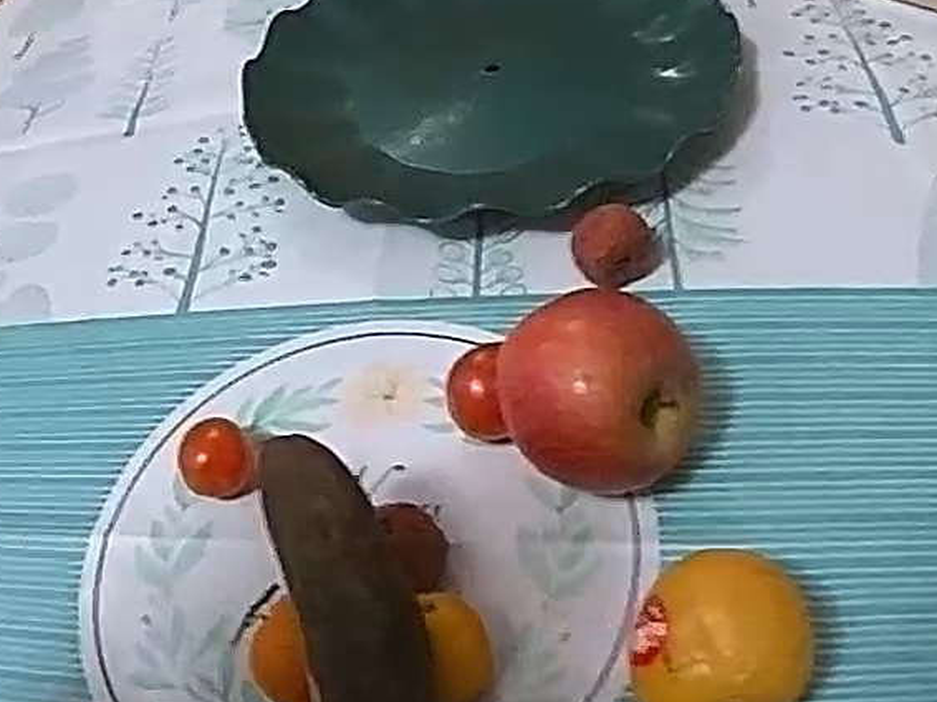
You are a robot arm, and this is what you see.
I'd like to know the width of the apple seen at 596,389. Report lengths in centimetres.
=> About 6.4cm.
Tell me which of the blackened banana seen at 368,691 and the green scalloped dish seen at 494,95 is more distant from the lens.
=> The green scalloped dish is deeper.
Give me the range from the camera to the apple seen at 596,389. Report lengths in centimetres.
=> 29.0cm.
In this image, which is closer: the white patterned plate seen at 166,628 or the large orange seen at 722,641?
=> It's the large orange.
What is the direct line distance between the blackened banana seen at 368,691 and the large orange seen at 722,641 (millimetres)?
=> Just about 94mm.
